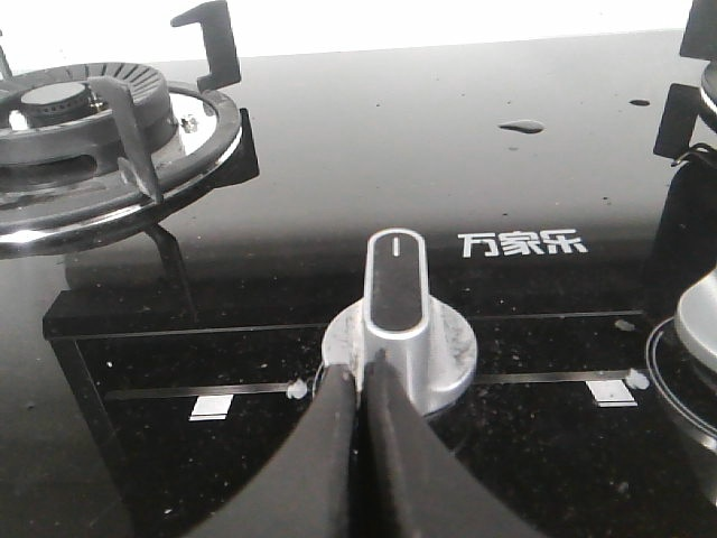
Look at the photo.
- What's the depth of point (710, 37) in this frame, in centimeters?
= 33.4
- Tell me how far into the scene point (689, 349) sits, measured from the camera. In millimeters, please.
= 157
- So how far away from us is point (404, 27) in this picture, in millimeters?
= 518
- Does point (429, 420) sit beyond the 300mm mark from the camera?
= no
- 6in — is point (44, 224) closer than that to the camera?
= no
